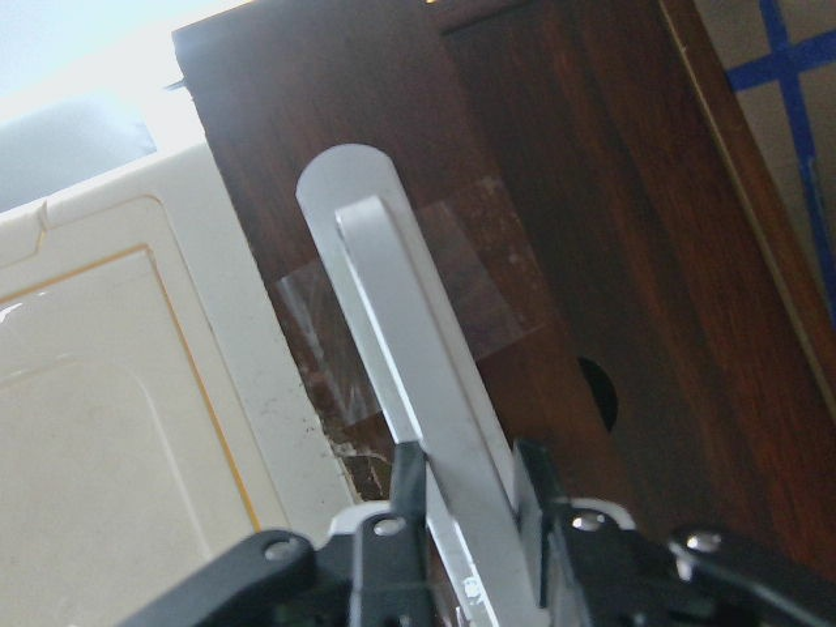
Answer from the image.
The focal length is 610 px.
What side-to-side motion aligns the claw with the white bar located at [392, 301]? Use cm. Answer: Left by 2.0 centimeters
